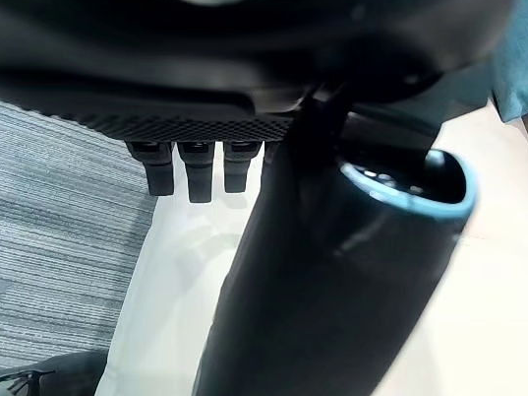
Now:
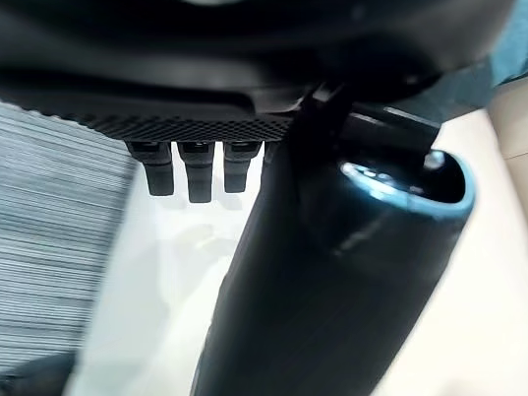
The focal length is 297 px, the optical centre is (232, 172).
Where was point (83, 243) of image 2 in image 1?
[109, 243]
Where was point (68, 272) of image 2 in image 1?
[95, 270]
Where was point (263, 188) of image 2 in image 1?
on the gripper
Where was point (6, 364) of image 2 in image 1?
[32, 359]
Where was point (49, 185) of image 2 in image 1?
[80, 183]
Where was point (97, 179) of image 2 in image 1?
[125, 180]
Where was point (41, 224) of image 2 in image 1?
[71, 220]
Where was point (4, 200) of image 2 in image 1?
[37, 195]
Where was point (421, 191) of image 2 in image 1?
on the gripper
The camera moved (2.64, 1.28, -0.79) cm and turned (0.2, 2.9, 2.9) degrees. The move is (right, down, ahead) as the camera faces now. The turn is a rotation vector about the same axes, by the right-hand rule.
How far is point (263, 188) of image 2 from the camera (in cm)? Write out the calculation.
Match in image 1: it moves with the camera, so can't triangulate
Depth by eye: about 8.1 cm
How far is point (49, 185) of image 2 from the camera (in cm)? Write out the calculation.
Match in image 1: (80, 183)
Lens distortion: small
Without the rotation = (80, 183) rotated by (-0.2, -2.9, -2.9) degrees = (61, 193)
Disparity in x = 61 - 49 = 12 px
Pixels from centre = 61 - 232 = -171 px
Depth = (focal length * move right - pixels from centre * move ahead) / disparity = (297 * 2.64 - (-171) * (-0.79)) / 12 = (784.08 - 135.09) / 12 = 648.99 / 12 = 54.1 cm
